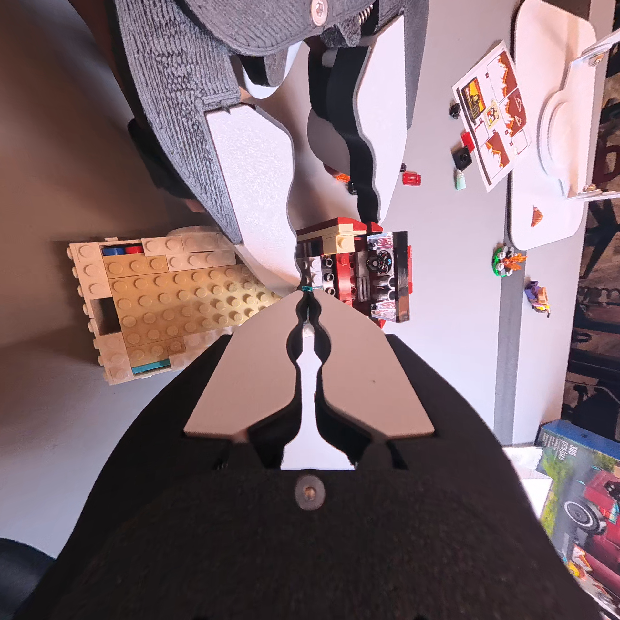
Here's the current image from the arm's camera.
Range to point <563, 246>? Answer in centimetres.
33.9 centimetres
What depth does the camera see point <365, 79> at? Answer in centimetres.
9.2 centimetres
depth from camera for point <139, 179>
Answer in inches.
5.1 inches
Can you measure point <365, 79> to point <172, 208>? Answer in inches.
4.2 inches
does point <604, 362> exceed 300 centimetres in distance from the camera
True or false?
false
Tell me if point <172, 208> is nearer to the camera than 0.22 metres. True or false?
true
